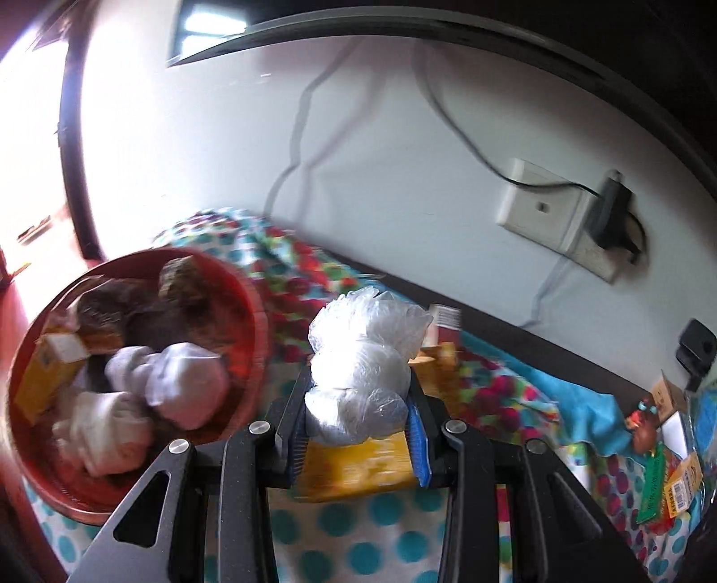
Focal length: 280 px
Which is farther from the spot the photo was taken from, the red bowl located at 250,310 or the plastic bag located at 363,377?
=> red bowl
How far does the red bowl located at 250,310 sit from the plastic bag located at 363,377? [cm] Digits only.
=> 19.1
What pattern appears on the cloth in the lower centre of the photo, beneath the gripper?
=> Teal polka dots on white
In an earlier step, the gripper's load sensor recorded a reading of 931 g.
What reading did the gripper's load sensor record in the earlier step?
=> 931 g
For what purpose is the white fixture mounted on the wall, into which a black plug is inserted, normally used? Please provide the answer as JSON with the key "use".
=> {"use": "supplying electrical power to devices"}
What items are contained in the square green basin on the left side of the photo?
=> The basin on the left is round and red rather than square and green, and it holds several wrapped bundles and a yellow item.
